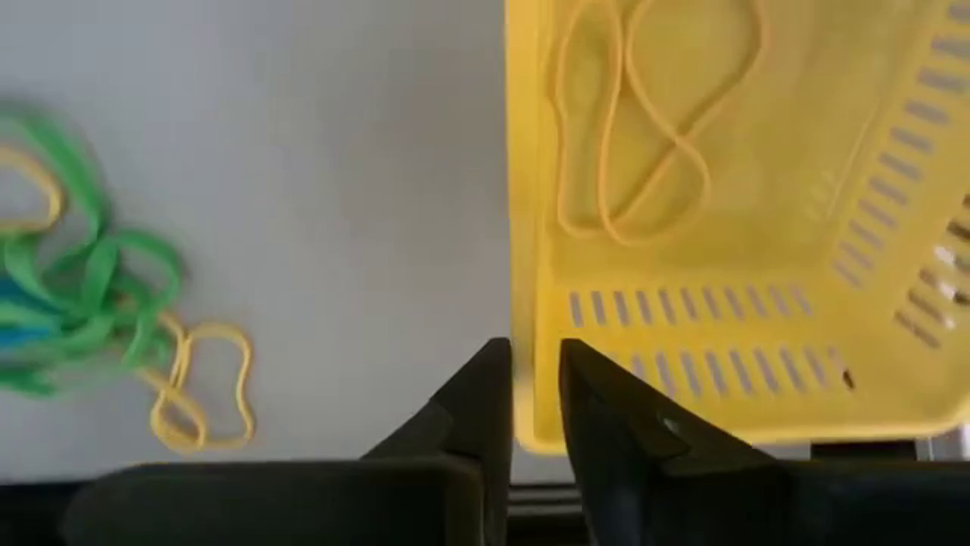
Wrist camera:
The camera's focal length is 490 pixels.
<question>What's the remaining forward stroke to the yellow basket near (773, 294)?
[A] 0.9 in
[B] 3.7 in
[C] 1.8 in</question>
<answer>[C] 1.8 in</answer>
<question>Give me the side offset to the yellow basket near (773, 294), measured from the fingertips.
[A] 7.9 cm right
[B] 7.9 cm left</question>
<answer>[A] 7.9 cm right</answer>
